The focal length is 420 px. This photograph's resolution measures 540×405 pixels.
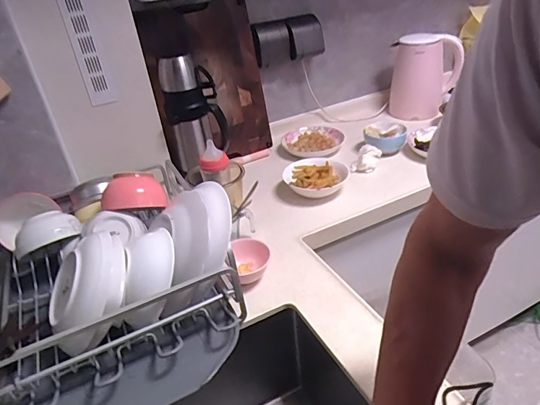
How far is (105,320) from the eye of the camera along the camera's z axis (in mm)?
523

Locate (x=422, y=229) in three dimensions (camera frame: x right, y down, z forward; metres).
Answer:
(0.149, 0.026, 0.406)

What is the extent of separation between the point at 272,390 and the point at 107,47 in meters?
0.793

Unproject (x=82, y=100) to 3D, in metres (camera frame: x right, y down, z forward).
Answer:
(-0.375, -0.204, 0.836)

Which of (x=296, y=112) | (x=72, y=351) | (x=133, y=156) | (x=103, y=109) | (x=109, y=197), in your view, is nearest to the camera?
(x=72, y=351)

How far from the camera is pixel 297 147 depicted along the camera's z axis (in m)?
1.169

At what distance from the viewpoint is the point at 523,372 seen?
4.670 ft

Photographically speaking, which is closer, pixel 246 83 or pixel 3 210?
pixel 3 210

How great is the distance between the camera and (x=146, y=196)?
0.715 meters

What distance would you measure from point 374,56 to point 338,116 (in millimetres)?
225

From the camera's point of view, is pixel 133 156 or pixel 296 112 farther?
pixel 296 112

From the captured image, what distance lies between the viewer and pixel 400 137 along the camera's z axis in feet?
3.568

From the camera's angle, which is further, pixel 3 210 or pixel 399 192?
pixel 399 192

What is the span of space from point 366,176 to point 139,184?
556mm

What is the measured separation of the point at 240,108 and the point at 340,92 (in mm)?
393

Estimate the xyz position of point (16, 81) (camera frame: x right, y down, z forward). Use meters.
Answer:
(-0.464, -0.222, 0.763)

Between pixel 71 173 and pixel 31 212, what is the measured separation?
4.18 inches

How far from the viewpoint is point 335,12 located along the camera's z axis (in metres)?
1.207

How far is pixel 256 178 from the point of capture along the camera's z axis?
3.619ft

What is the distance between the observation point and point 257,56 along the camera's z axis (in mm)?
1143

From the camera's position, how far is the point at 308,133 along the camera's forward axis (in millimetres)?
1232

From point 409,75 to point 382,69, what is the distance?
0.150 metres

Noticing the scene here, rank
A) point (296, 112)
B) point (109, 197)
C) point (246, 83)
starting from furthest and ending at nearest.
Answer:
point (296, 112), point (246, 83), point (109, 197)
